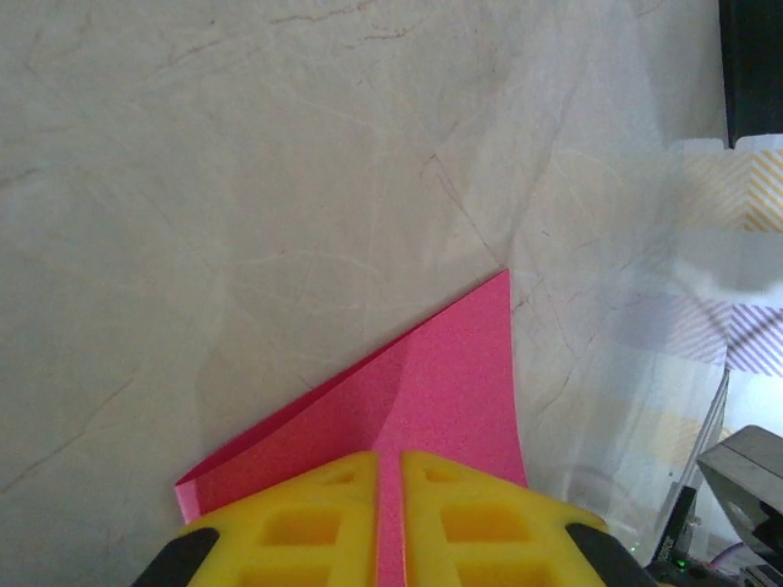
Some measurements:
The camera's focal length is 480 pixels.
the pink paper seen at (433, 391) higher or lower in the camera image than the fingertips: higher
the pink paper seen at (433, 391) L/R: right
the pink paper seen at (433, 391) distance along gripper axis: 2.2 cm
